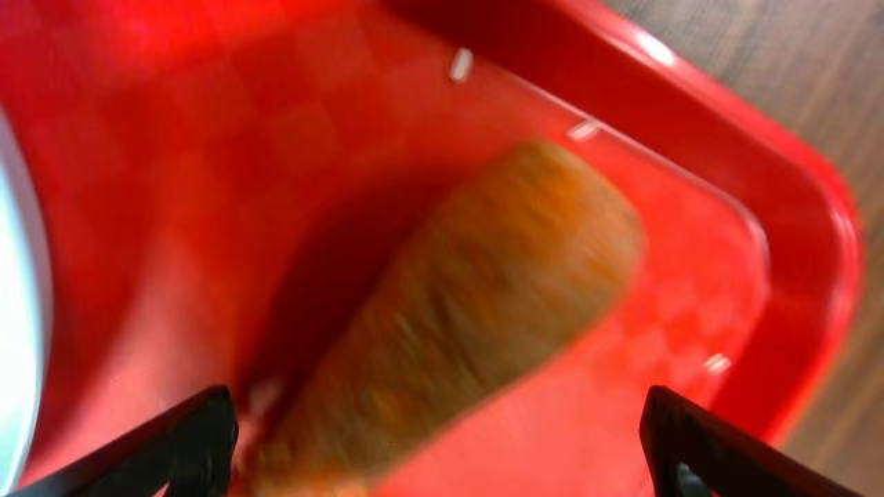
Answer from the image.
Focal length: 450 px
1. From the wrist cam's point of view, where is the carrot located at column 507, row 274 relative to the gripper's aim, horizontally and vertically (centimeters)?
1.1 to the right; 3.9 up
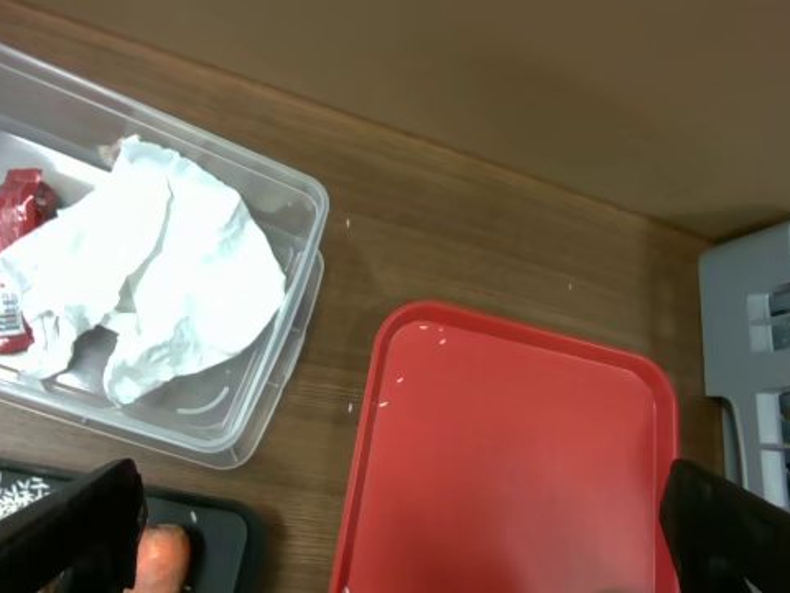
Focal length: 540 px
2. From the wrist cam's point of view, where is the carrot relative to the gripper's aim, horizontally and vertically (centimeters)?
15.0 to the left; 21.7 down
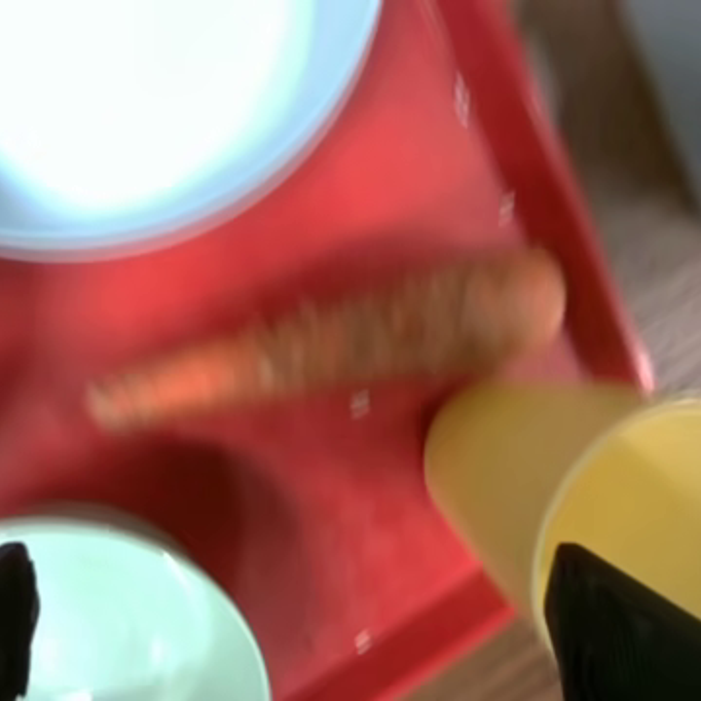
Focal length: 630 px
3. From the wrist cam's point of view, where is the carrot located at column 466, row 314 relative to the gripper's aim, horizontally and vertically (centimeters)?
5.0 to the right; 0.1 up
